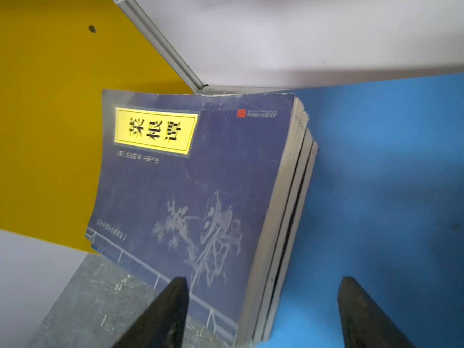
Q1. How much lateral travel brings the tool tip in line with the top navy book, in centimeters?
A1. 4.9 cm to the left

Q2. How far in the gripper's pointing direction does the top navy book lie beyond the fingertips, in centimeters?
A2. about 9.4 cm

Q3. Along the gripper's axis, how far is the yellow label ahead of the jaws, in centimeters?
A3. about 12.5 cm

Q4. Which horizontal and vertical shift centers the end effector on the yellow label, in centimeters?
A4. 8.8 cm to the left, 1.7 cm up

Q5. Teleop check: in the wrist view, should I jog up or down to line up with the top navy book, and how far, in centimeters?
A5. 1.4 cm up

